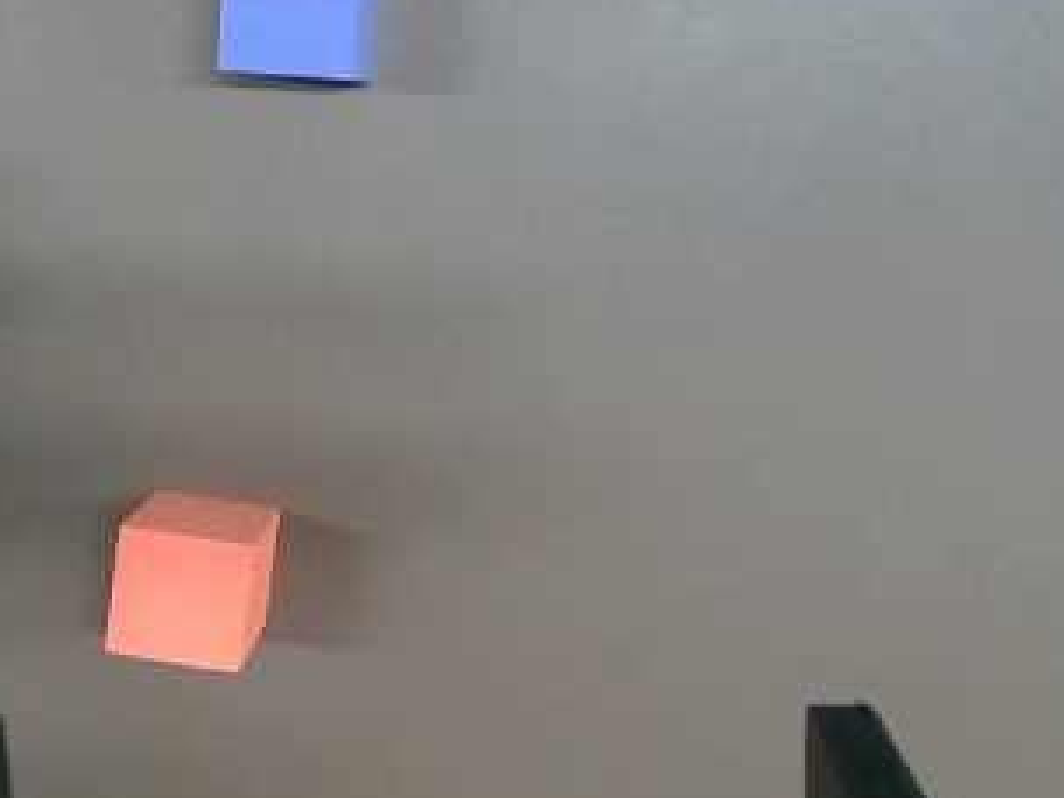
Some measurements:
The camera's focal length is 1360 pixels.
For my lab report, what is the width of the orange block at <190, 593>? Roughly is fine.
Roughly 7 cm.

